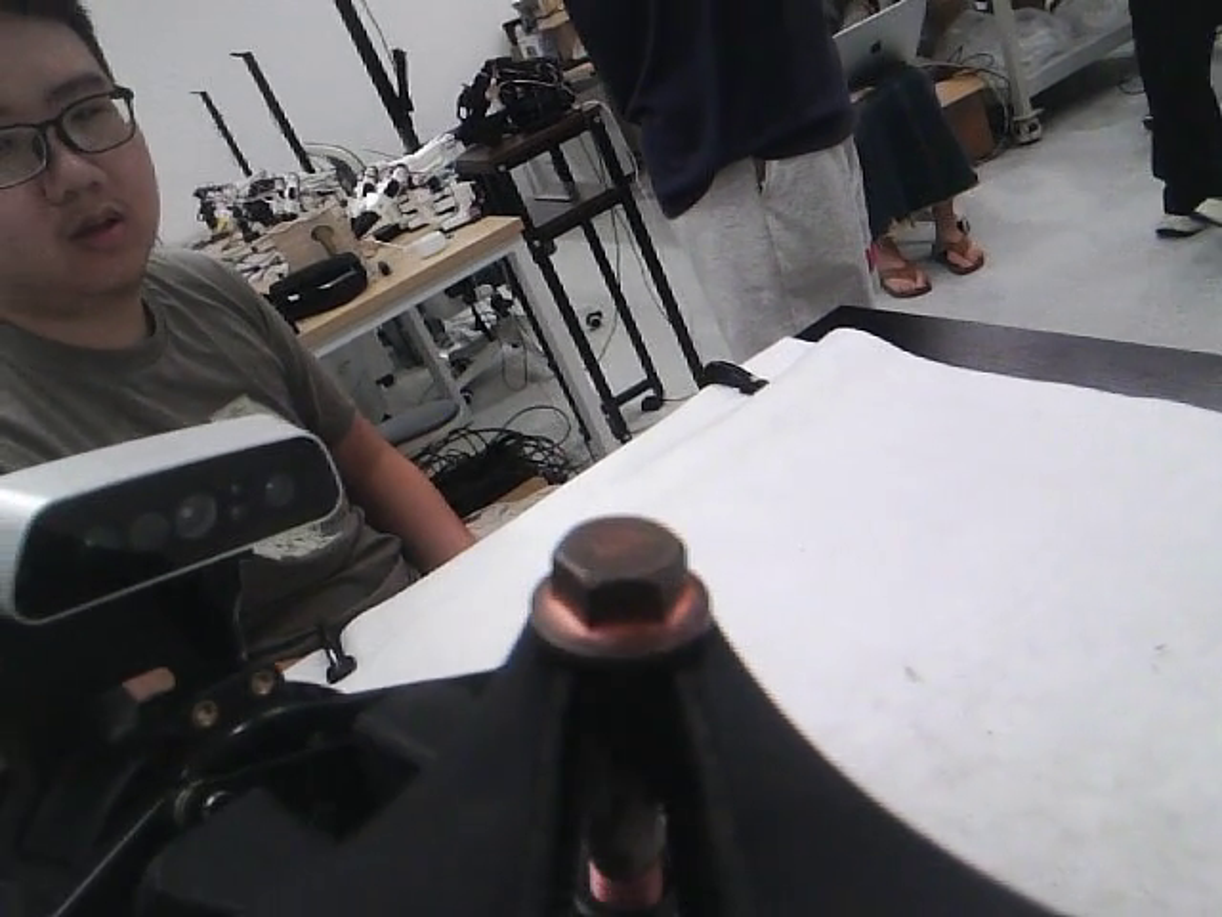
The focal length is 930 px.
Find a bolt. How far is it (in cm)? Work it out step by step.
Location: (617, 568)
Opposite edges: (552, 572), (688, 572)
Span in the image = 688 − 552 = 136 px
Physical span ≈ 1.5 cm
Distance from the camera = focal length × physical span ÷ span in the image = 930 × 1.5 ÷ 136 = 10.3 cm
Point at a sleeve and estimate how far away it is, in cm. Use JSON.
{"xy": [325, 409], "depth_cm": 108.7}
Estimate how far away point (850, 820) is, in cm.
7.2
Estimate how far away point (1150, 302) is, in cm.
200.9
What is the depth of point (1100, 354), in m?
0.65
